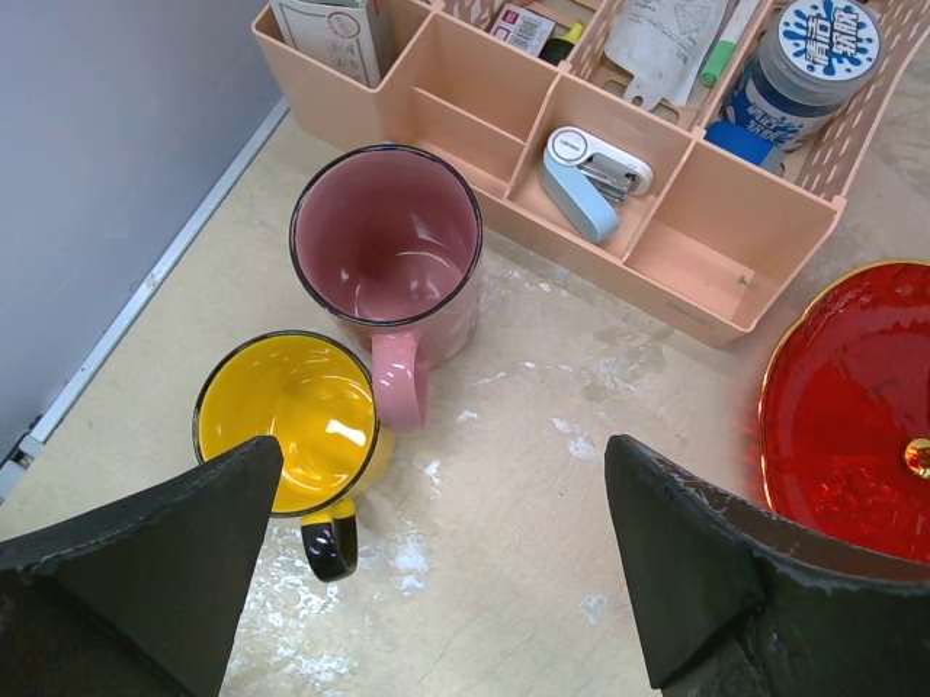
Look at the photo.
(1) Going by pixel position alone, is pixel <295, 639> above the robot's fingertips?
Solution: no
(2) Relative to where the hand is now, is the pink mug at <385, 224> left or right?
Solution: left
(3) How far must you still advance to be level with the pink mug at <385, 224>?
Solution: about 0.185 m
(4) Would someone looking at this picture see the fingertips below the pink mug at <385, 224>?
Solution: yes
